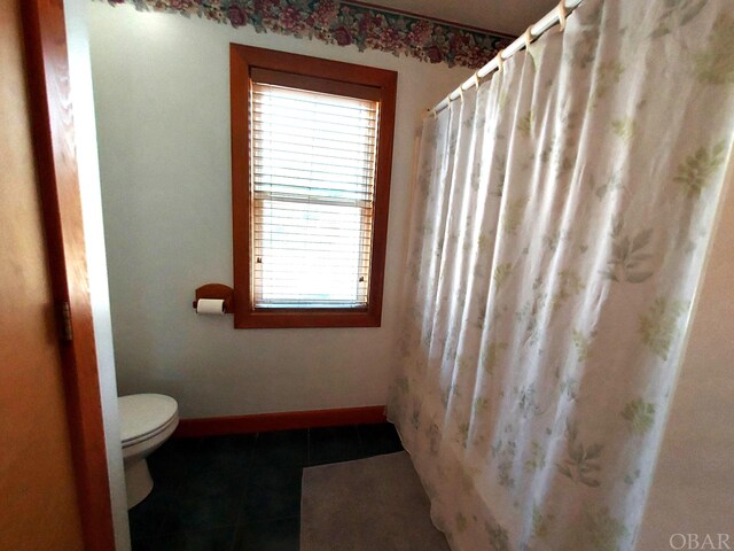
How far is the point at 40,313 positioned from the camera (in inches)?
22.0

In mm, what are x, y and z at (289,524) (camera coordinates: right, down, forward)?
(-339, 1088, 1285)

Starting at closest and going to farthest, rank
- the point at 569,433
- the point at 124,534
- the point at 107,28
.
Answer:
the point at 569,433
the point at 124,534
the point at 107,28

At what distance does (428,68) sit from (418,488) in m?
2.27

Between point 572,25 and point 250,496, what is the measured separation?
6.93 ft

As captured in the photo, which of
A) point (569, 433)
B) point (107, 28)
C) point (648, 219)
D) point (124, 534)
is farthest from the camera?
point (107, 28)

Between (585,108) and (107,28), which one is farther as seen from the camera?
(107,28)

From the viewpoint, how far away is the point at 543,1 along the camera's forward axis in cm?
140

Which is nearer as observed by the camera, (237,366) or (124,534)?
(124,534)

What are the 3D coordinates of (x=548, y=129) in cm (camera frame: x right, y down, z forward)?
(52, -42, 84)

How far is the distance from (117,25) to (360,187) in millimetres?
1335

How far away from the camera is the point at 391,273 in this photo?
186 centimetres

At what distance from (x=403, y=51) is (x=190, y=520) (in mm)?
2518

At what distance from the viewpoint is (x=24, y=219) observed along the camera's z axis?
52cm

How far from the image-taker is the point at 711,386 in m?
0.51

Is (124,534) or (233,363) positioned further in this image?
(233,363)

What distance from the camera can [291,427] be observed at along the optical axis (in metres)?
1.89

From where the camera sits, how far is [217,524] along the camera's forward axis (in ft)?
4.16

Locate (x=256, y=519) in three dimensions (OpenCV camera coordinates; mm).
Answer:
(-488, 1075, 1294)

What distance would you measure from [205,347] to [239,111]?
1302mm

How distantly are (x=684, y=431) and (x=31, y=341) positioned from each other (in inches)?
47.3

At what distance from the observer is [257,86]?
152 cm

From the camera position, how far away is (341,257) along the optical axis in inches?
70.0
